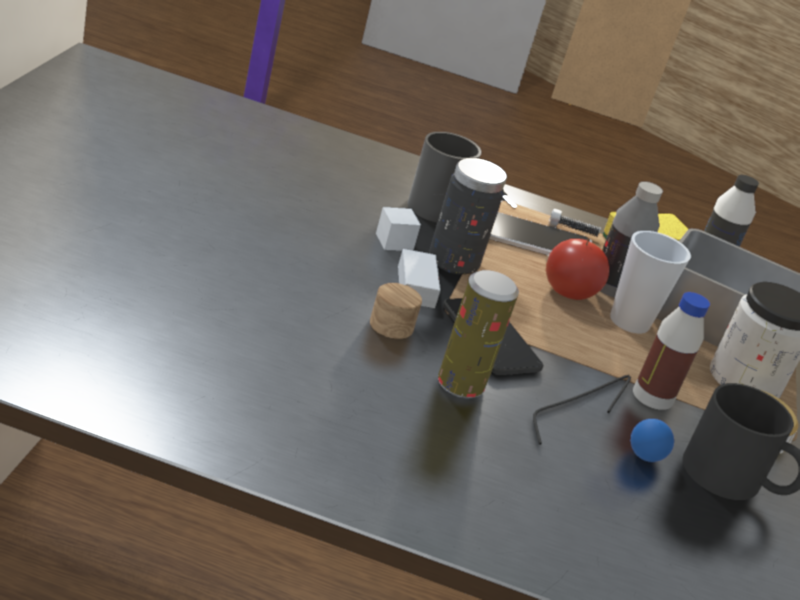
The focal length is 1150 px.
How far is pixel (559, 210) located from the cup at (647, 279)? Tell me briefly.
About 0.26 m apart.
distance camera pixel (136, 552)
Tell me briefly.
2.00 m or so.
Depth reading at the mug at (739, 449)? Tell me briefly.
About 1.16 m.
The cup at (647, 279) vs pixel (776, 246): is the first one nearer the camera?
Yes
